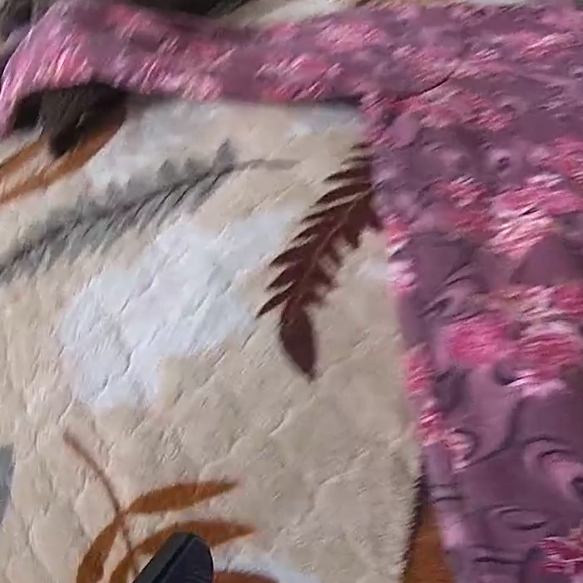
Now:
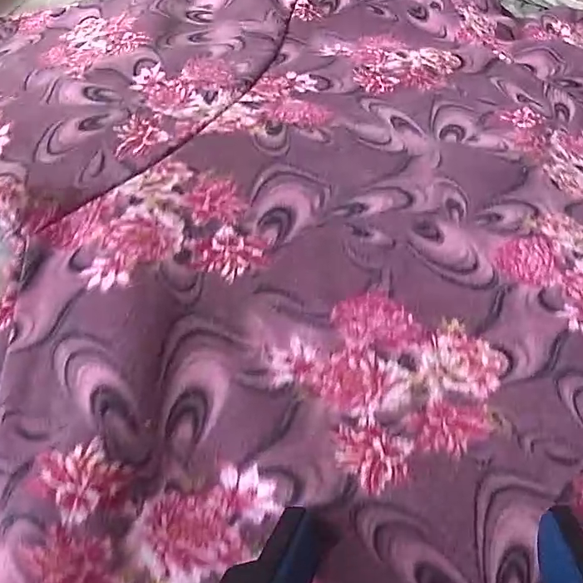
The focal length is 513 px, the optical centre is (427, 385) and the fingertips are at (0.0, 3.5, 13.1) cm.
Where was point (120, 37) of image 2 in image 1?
[366, 34]
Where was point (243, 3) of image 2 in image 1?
[428, 17]
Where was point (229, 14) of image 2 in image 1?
[423, 23]
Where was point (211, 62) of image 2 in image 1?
[432, 47]
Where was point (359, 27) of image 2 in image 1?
[505, 26]
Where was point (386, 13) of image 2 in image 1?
[517, 17]
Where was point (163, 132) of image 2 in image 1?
[430, 75]
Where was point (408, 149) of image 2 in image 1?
[560, 83]
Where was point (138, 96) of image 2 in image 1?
[403, 60]
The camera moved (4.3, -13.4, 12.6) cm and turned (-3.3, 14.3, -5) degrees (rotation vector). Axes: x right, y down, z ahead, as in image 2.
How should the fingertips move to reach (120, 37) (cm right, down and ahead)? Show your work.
Match in image 1: (366, 34)
Lens distortion: too large to triangulate
Depth ~ 16.4 cm
Right of the camera ~ -14.3 cm
Down from the camera ~ -16.2 cm
Offset = (right, down, depth) - fingertips = (-14.3, -16.2, 16.4) - (0.0, 3.5, 13.1) = (-14.3, -19.7, 3.3) cm
Between the fingers? no
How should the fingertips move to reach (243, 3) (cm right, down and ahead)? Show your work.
Match in image 1: (428, 17)
Lens distortion: too large to triangulate
Depth ~ 19.5 cm
Right of the camera ~ -9.4 cm
Down from the camera ~ -19.5 cm
Offset = (right, down, depth) - fingertips = (-9.4, -19.5, 19.5) - (0.0, 3.5, 13.1) = (-9.4, -23.0, 6.4) cm
Between the fingers? no
